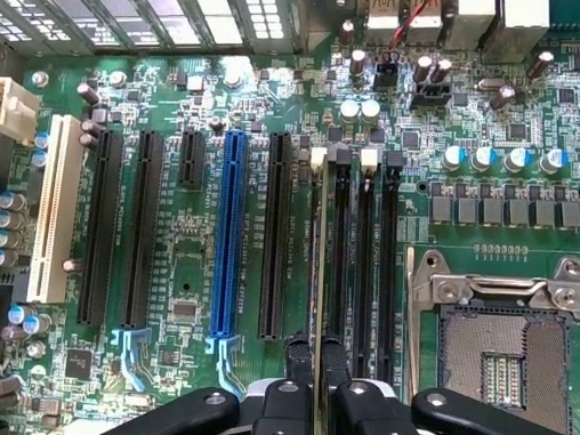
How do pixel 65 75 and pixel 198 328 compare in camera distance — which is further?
pixel 65 75

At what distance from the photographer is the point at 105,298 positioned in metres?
0.201

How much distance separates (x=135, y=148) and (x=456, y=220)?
0.150 m

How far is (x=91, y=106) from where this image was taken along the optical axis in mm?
219

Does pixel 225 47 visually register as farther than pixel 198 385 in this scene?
Yes

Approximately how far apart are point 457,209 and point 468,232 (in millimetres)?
11

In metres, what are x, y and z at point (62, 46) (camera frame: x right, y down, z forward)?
(-0.112, -0.084, 0.218)

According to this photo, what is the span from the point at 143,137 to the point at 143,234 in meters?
0.045

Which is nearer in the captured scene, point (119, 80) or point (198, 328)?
point (198, 328)

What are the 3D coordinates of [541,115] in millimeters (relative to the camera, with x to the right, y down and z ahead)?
(110, -44, 199)

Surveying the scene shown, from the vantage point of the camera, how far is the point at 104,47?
0.219m

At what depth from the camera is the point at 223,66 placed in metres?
0.218

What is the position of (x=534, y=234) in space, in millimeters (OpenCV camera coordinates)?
(103, 7, 190)

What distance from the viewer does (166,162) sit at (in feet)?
0.693

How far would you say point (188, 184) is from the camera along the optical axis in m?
0.202

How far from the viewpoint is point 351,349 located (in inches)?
7.35

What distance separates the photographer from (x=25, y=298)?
0.662 feet

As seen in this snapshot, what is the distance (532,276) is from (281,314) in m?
0.106

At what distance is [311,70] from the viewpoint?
213 millimetres

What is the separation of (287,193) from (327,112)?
0.141ft

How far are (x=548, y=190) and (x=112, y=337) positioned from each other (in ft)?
0.661
